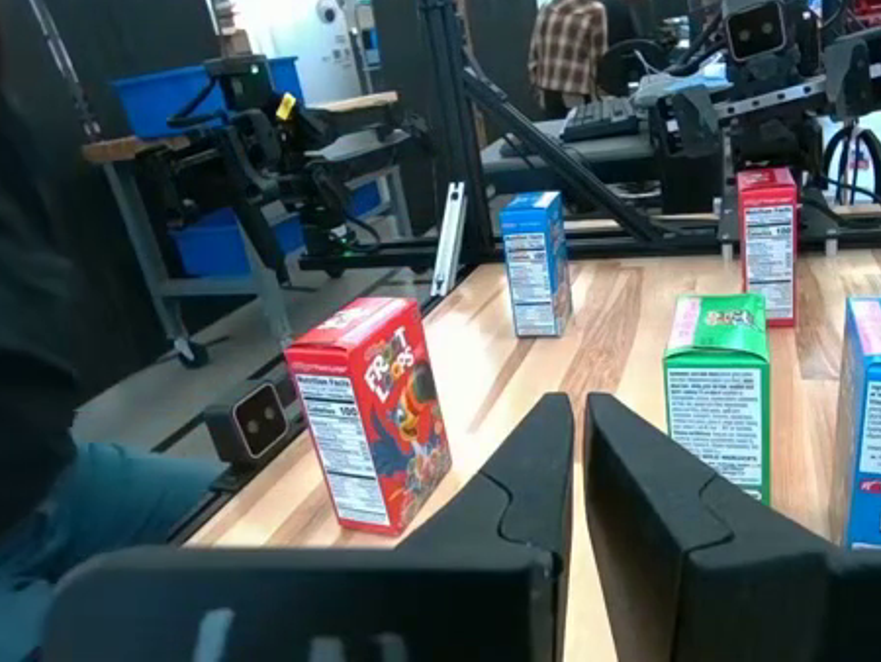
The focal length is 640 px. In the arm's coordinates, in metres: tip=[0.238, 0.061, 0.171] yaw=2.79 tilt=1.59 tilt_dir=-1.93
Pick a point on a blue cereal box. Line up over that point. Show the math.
Blue cereal box: at (535, 243)
Going straight down, the gripper lands: below the picture
Offset right in the picture ≈ -0.007 m
Offset up in the picture ≈ 0.444 m
Picture right, in the arm's axes = (cos(yaw), sin(yaw)) = (cos(2.79), sin(2.79)) = (-0.939, 0.344)
Picture up, in the arm's axes = (-sin(yaw), cos(yaw)) = (-0.344, -0.939)
Move = offset right × picture right + offset up × picture up = -0.007 × (-0.939, 0.344) + 0.444 × (-0.344, -0.939) = (-0.146, -0.419) m
Goal = tip + move = (0.238, 0.061) + (-0.146, -0.419) = (0.092, -0.358) m
Distance to move = √((-0.146)² + (-0.419)²) = 0.444 m
Lined up before moving (within 0.02 m)? 0.444 ≥ 0.02, so no
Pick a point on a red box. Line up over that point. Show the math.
Red box: at (361, 369)
Going straight down, the gripper lands: below the picture
Offset right in the picture ≈ -0.104 m
Offset up in the picture ≈ 0.204 m
Picture right, in the arm's axes = (cos(yaw), sin(yaw)) = (cos(2.79), sin(2.79)) = (-0.939, 0.344)
Picture up, in the arm's axes = (-sin(yaw), cos(yaw)) = (-0.344, -0.939)
Move = offset right × picture right + offset up × picture up = -0.104 × (-0.939, 0.344) + 0.204 × (-0.344, -0.939) = (0.027, -0.227) m
Goal = tip + move = (0.238, 0.061) + (0.027, -0.227) = (0.265, -0.166) m
Distance to move = √(0.027² + (-0.227)²) = 0.229 m
Lined up before moving (within 0.02 m)? 0.229 ≥ 0.02, so no
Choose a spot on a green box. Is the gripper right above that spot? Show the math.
Green box: at (717, 377)
Going straight down, the gripper lands: below the picture
Offset right in the picture ≈ 0.061 m
Offset up in the picture ≈ 0.138 m
Picture right, in the arm's axes = (cos(yaw), sin(yaw)) = (cos(2.79), sin(2.79)) = (-0.939, 0.344)
Picture up, in the arm's axes = (-sin(yaw), cos(yaw)) = (-0.344, -0.939)
Move = offset right × picture right + offset up × picture up = 0.061 × (-0.939, 0.344) + 0.138 × (-0.344, -0.939) = (-0.105, -0.109) m
Goal = tip + move = (0.238, 0.061) + (-0.105, -0.109) = (0.133, -0.048) m
Distance to move = √((-0.105)² + (-0.109)²) = 0.151 m
Lined up (within 0.02 m)? 0.151 ≥ 0.02, so no
